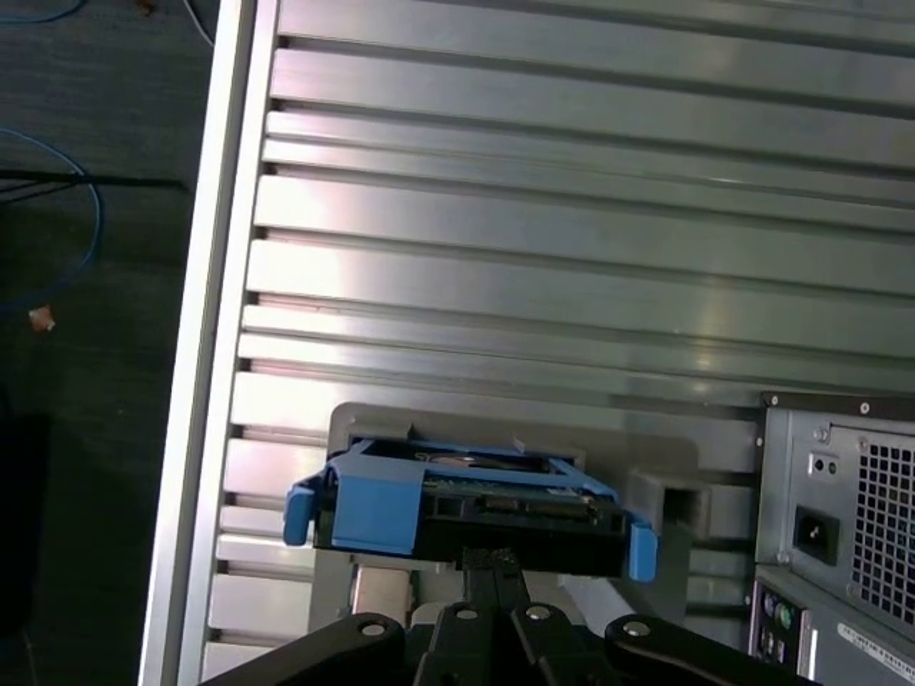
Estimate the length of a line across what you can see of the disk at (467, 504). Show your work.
True span ≈ 11.5 cm
Edges: (290, 488), (646, 521)
Span in pixels = √((646 − 290)² + (521 − 488)²) = 358 px
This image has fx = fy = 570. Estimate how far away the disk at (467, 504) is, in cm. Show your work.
Distance = focal length × true span / span in pixels = 570 × 11.5 / 358 = 18.3 cm
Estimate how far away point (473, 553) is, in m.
0.160
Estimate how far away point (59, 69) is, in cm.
118.7
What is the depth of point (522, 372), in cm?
33.9
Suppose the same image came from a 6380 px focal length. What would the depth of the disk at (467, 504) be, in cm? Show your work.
Distance = focal length × true span / span in pixels = 6380 × 11.5 / 358 = 204.9 cm
